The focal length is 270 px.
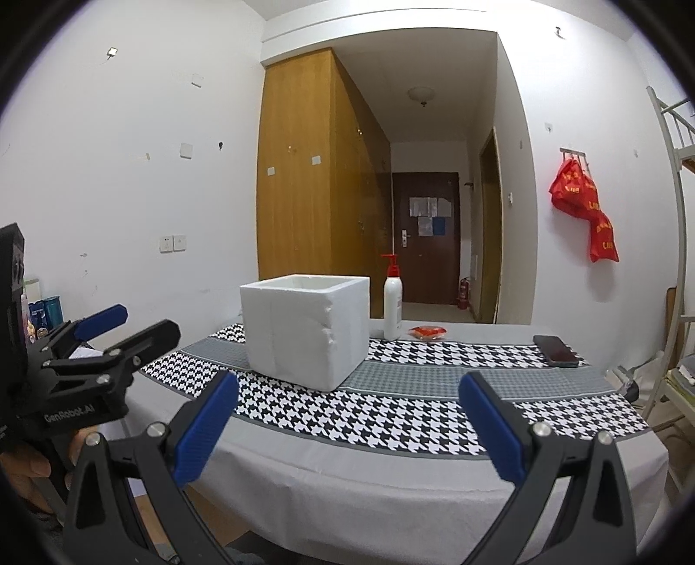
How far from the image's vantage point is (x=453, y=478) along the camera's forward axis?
8.31 inches

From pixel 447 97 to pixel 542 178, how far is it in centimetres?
175.0

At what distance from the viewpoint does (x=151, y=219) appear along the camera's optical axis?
1.001m

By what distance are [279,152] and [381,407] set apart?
1845 mm

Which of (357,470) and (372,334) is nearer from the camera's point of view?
(357,470)

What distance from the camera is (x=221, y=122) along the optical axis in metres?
1.299

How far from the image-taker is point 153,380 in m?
0.394

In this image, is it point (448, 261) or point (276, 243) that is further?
point (448, 261)

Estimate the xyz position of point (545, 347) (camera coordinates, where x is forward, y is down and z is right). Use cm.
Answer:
(46.9, 11.5, 44.3)

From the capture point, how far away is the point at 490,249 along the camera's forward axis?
2.610 metres

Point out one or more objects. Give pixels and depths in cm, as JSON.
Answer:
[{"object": "houndstooth cloth", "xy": [369, 417], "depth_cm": 33.3}, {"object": "white foam box", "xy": [304, 328], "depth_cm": 38.8}, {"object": "small red packet", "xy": [428, 333], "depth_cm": 59.5}]

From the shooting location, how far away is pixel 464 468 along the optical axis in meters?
0.221

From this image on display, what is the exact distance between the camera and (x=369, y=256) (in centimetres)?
265.3

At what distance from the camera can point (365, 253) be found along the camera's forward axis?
2.561 m

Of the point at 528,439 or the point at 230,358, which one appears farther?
the point at 230,358

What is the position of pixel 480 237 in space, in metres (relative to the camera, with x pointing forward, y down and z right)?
(2.872, -0.697, 1.590)

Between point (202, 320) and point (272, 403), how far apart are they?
126.0cm

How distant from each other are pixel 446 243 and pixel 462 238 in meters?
0.259
